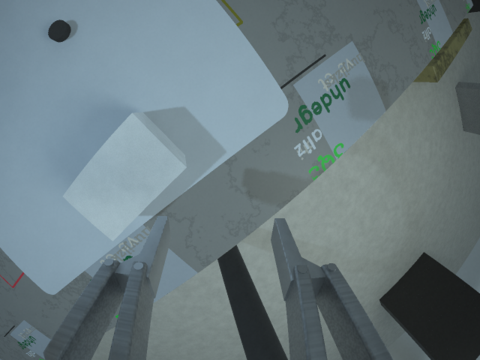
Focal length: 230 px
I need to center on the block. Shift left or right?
left
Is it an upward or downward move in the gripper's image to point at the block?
up
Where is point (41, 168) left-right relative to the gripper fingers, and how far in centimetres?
19.2 left
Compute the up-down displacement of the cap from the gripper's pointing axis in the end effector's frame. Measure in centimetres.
14.4 up
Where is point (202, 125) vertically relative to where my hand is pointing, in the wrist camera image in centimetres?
3.4 up
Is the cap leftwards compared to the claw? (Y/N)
Y.
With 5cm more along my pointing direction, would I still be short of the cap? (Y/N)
Y.
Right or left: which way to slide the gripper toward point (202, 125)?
left
